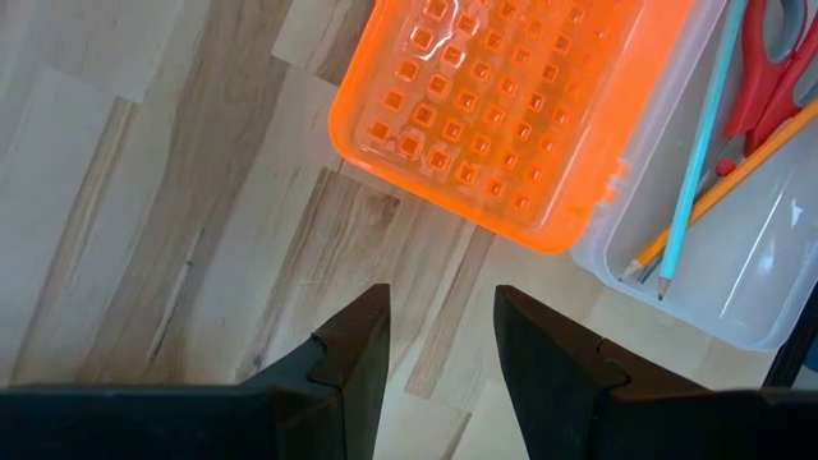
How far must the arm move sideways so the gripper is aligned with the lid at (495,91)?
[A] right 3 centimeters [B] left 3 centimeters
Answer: A
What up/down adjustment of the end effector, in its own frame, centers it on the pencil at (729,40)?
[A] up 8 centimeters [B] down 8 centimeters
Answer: A
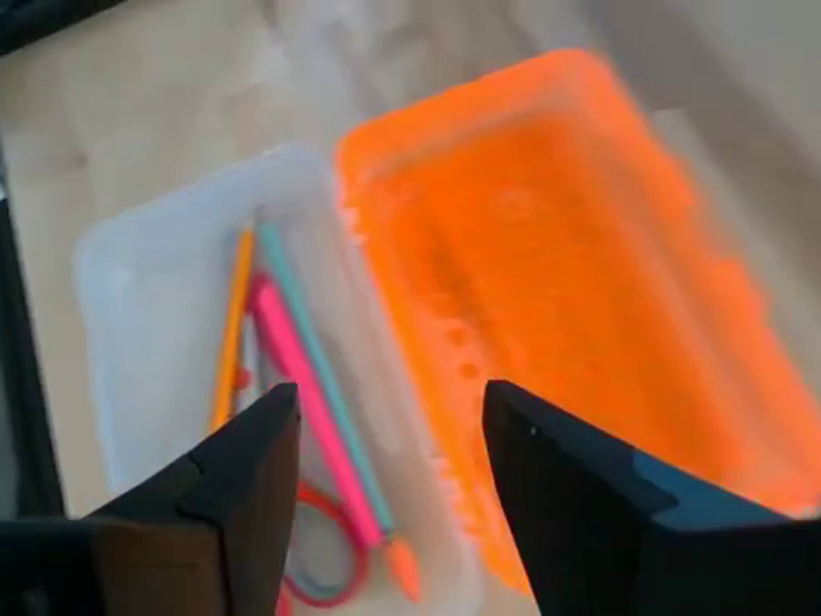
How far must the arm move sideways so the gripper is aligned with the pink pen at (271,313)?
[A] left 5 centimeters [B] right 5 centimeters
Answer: A
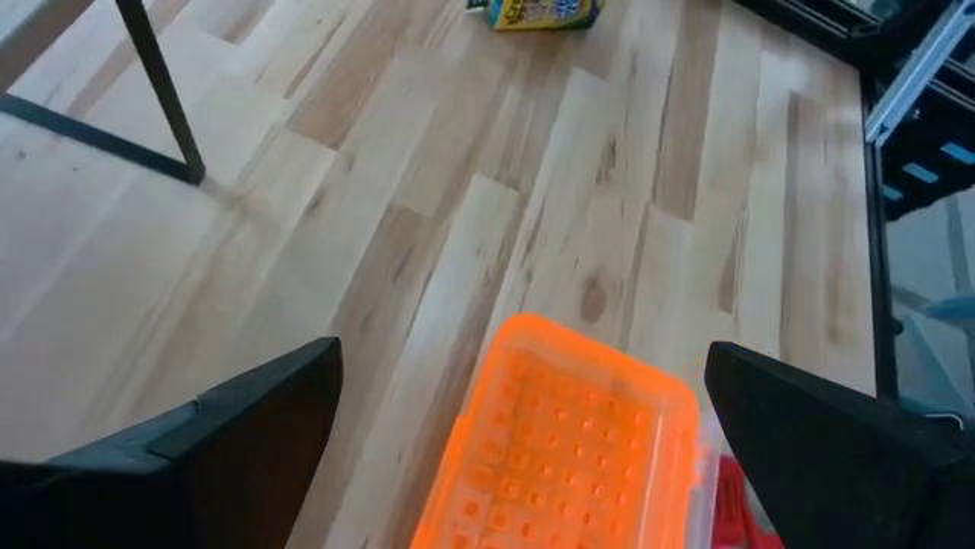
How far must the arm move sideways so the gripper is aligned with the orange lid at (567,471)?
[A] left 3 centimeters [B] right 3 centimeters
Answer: B
